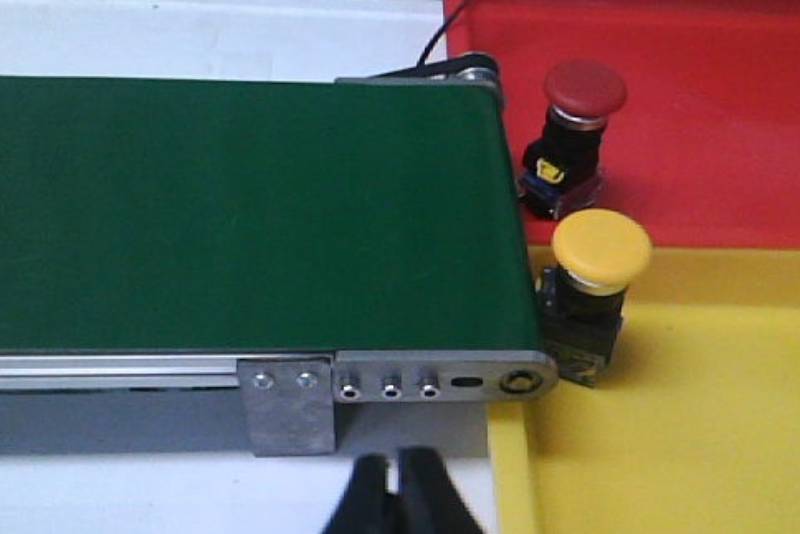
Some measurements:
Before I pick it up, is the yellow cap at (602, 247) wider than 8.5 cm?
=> No.
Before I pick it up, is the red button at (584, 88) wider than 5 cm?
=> No.
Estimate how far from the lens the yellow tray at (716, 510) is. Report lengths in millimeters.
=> 329 mm.
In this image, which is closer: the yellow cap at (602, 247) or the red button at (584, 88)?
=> The yellow cap.
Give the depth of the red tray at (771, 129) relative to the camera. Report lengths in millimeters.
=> 483 mm.
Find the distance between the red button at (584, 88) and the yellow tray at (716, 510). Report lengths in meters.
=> 0.190 m.
